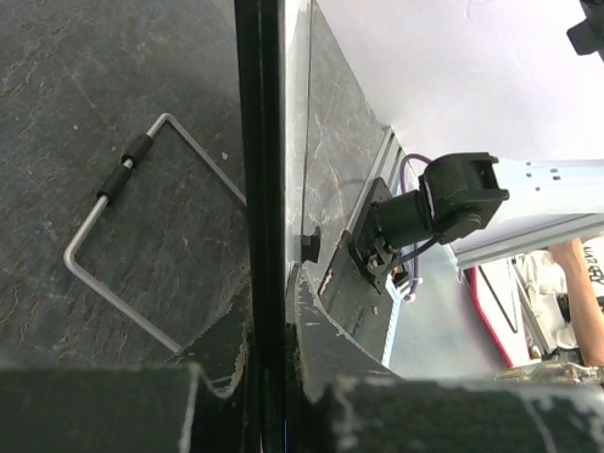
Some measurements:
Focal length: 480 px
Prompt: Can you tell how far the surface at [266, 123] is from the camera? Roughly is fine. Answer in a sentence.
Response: The surface at [266, 123] sits about 7 cm away.

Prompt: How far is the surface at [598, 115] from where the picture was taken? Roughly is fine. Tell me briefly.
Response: 74 cm from the camera.

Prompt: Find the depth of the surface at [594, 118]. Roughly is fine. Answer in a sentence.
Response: The camera is 75 cm from the surface at [594, 118].

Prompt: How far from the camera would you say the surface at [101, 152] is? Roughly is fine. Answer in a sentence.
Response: Its depth is about 27 cm.

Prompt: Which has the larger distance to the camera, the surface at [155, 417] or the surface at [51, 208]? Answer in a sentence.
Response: The surface at [51, 208] sits farther back.

